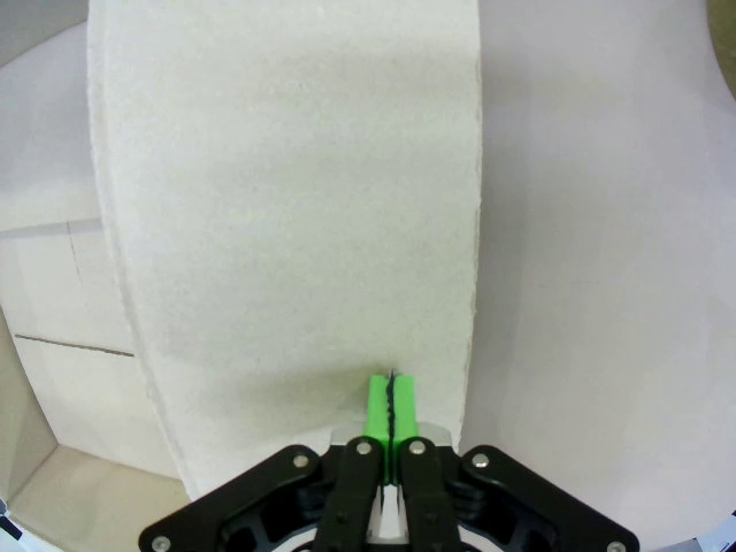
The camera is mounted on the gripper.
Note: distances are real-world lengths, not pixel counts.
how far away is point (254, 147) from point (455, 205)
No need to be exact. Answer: 6 cm
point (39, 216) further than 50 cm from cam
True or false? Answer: false
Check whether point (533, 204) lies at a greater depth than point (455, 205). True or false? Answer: true
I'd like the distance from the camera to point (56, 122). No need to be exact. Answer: 19 cm
